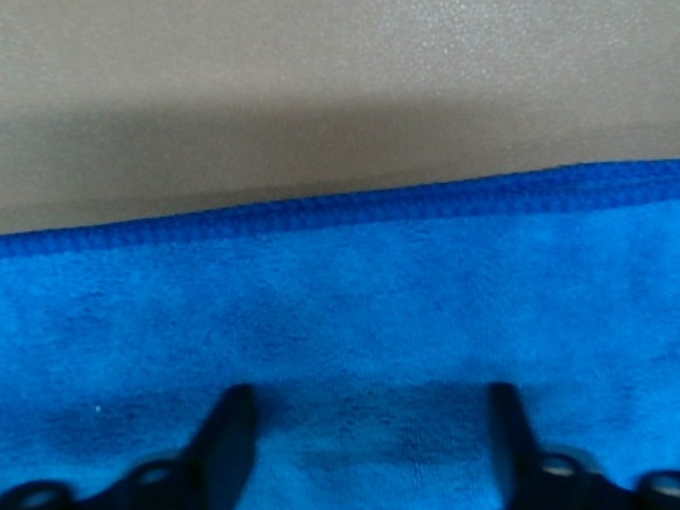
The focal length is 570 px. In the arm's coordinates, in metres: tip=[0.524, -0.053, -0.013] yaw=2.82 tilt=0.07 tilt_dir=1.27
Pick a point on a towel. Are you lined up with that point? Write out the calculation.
Towel: pixel (663, 302)
Where the gripper would land: (371, 410)
Gap right in the picture: about 0.076 m
Gap up in the picture: about 0.036 m
Picture right, in the arm's axes = (cos(yaw), sin(yaw)) = (cos(2.82), sin(2.82)) = (-0.949, 0.316)
Picture up, in the arm's axes = (-sin(yaw), cos(yaw)) = (-0.316, -0.949)
Move = gap right * picture right + gap up * picture up = 0.076 * (-0.949, 0.316) + 0.036 * (-0.316, -0.949) = (-0.083, -0.010) m
Goal = tip + move = (0.524, -0.053) + (-0.083, -0.010) = (0.441, -0.063) m
Length of the move = sqrt((-0.083)^2 + (-0.010)^2) = 0.084 m
Lined up (within 0.02 m)? 0.084 >= 0.02, so no
